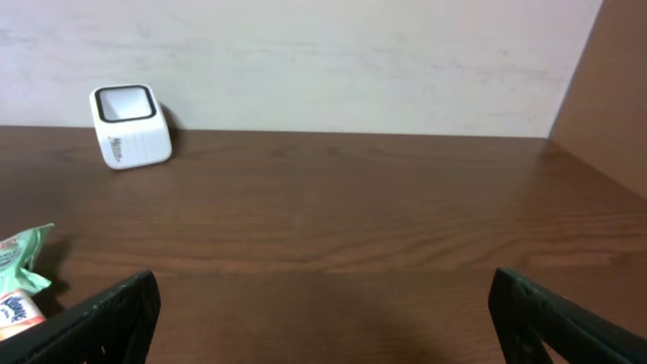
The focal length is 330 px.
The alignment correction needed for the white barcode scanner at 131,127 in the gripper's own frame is 25.9 centimetres left and 4.7 centimetres down.
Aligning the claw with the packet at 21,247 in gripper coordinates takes 25.6 centimetres left and 9.6 centimetres down.
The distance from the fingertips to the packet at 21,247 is 31.4 centimetres.
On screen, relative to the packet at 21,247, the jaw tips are lower.
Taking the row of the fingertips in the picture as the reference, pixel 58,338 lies below it.
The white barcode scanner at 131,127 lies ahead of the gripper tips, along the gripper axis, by 35.9 centimetres.
